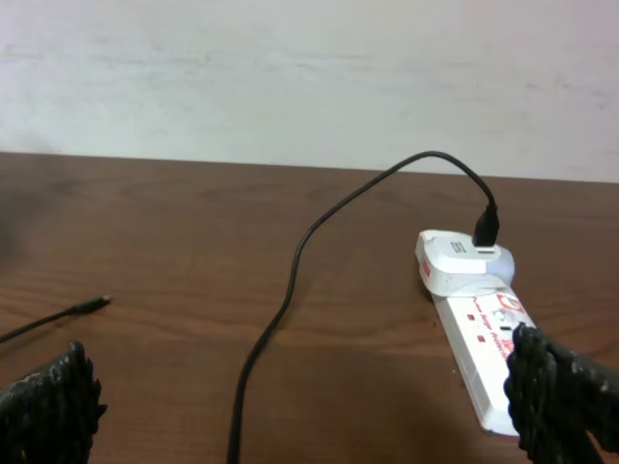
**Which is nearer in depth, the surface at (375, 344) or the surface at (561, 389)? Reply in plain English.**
Going with the surface at (561, 389).

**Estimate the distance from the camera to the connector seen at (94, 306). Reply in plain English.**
Approximately 0.342 metres.

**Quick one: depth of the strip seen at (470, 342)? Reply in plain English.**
Around 0.301 metres.

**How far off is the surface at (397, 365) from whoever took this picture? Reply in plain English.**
Depth: 0.311 metres.

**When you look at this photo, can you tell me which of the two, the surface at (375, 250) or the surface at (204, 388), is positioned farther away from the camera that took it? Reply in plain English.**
Farther: the surface at (375, 250)

